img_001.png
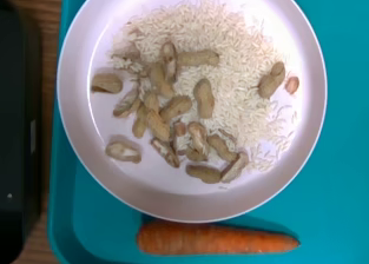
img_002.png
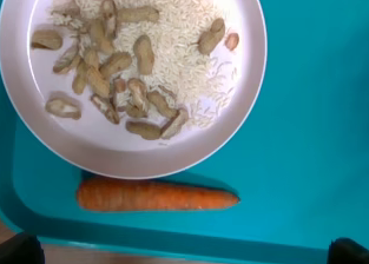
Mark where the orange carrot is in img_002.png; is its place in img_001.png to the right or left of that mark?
right
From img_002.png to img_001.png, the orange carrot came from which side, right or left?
left
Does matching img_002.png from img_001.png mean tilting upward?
no
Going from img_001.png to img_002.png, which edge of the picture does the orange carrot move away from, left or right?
right
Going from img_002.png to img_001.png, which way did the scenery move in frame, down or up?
down
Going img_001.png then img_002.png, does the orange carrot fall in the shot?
no
